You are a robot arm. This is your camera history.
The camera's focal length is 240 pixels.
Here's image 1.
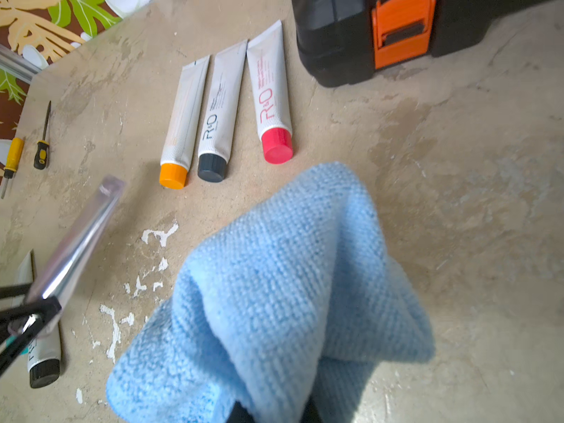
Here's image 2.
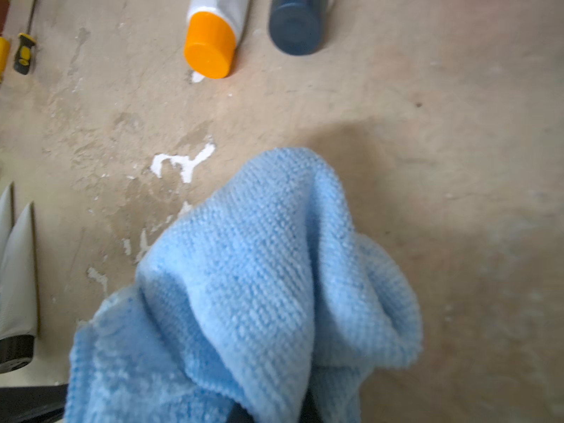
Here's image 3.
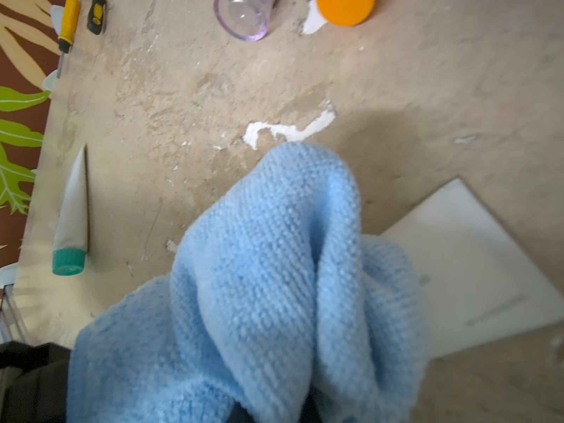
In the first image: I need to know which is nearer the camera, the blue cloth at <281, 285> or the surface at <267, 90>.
The blue cloth at <281, 285> is closer.
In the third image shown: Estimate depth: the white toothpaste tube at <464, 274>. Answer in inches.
Close to 3.6 inches.
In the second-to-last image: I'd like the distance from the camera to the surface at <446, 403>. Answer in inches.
Somewhere near 3.4 inches.
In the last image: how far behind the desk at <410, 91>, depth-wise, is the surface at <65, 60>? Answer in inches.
Around 12.2 inches, I think.
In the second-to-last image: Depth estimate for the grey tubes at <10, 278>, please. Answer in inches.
It's 8.6 inches away.
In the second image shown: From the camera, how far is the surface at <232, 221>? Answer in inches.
The depth is 2.8 inches.
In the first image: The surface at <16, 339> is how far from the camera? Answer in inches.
I'd say 7.8 inches.
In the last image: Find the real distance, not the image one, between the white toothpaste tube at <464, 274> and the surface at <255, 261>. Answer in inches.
I get 3.1 inches.
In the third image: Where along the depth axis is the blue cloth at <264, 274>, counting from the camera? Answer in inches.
Roughly 2.7 inches.
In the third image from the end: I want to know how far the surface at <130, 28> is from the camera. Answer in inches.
Roughly 16.7 inches.
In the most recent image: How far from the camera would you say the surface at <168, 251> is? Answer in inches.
The camera is 7.4 inches from the surface at <168, 251>.
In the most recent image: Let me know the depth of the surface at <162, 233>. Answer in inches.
7.7 inches.
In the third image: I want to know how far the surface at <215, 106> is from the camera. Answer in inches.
I'd estimate 7.0 inches.
